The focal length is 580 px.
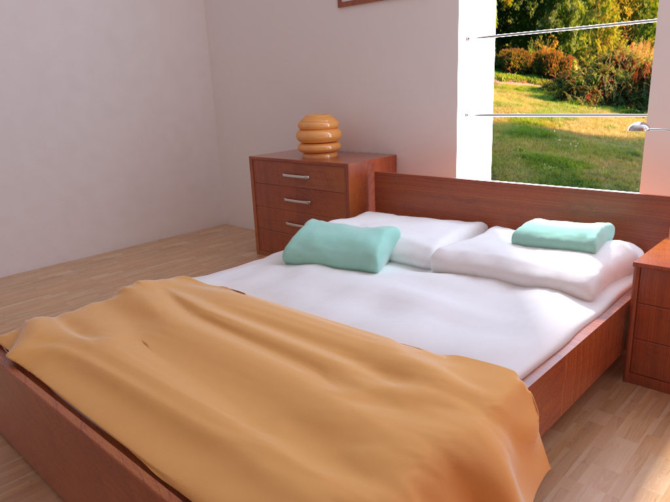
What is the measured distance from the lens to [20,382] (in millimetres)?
1529

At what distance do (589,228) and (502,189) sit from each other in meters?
0.56

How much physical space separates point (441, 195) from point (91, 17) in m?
2.46

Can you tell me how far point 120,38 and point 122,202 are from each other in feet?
3.47

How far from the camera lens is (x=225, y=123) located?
429cm

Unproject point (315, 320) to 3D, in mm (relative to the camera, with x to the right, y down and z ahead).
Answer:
(-59, 206, 1715)

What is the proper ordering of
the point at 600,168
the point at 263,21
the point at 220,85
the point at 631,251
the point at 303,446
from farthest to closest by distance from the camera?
1. the point at 600,168
2. the point at 220,85
3. the point at 263,21
4. the point at 631,251
5. the point at 303,446

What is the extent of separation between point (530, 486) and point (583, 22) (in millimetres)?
4029

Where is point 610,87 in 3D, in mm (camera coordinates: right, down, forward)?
(2060, -1224, 4335)

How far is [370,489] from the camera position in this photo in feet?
3.33

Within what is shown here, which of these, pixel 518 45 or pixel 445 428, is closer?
pixel 445 428

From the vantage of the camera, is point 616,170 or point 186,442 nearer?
point 186,442

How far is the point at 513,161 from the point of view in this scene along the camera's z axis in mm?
4863

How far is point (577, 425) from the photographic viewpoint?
174 cm

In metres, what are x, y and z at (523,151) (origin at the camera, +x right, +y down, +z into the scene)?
(1.56, -0.83, 4.80)

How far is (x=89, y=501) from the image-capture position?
1362mm

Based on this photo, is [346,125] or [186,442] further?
[346,125]

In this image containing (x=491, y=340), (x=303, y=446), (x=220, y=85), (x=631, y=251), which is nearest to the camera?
(x=303, y=446)

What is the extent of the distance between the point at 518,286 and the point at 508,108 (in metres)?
3.15

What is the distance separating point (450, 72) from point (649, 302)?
1571mm

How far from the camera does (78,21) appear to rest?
11.6 ft

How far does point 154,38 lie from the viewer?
12.8ft

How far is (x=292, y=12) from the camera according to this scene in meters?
3.58
